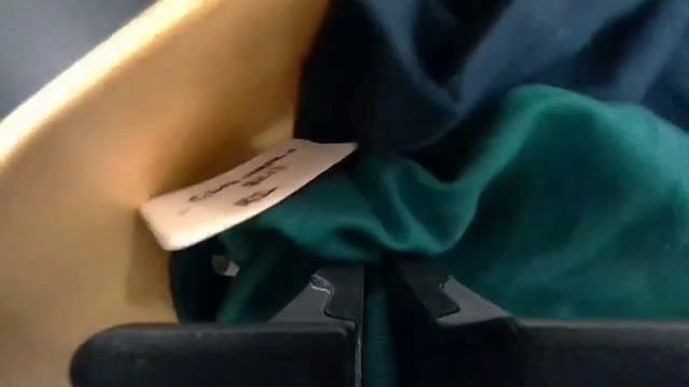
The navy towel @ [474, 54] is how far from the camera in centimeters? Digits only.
8.4
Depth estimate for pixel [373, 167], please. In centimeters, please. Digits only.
9.3
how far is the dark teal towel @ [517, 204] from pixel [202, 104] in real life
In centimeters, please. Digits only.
8.8
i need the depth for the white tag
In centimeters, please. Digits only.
8.6
